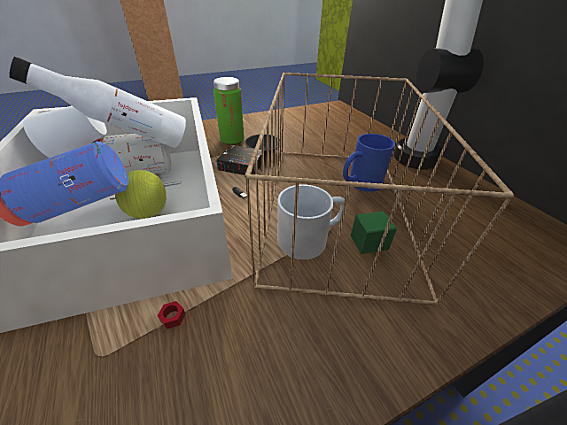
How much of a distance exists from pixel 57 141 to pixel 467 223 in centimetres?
71.7

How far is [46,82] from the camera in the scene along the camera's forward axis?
1.281ft

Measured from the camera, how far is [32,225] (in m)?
0.440

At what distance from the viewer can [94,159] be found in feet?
1.154

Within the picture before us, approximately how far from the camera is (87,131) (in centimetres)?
47.3

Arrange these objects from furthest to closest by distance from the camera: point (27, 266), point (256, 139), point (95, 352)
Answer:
point (256, 139)
point (95, 352)
point (27, 266)

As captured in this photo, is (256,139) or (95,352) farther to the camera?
(256,139)

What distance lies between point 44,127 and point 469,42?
0.744 metres

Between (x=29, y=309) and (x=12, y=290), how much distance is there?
35 mm

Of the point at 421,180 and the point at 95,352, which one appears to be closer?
the point at 95,352

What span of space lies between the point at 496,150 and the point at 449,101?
14.3 cm

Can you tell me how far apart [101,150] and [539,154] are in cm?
71.6

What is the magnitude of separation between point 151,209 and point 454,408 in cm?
97.3

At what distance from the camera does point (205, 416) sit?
10.42 inches

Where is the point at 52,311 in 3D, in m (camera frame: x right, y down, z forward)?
(-0.269, 0.115, 0.322)

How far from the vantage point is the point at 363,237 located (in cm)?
41.0

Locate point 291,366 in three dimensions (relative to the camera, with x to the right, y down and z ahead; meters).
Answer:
(0.008, 0.167, 0.301)

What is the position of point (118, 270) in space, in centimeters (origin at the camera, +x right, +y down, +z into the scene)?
(-18.7, 6.6, 31.3)

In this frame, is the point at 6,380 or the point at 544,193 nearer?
the point at 6,380

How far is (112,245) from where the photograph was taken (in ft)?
0.952

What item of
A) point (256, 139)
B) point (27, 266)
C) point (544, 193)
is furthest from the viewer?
point (256, 139)

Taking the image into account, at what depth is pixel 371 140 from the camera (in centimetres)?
55.5

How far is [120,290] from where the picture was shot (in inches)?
13.14
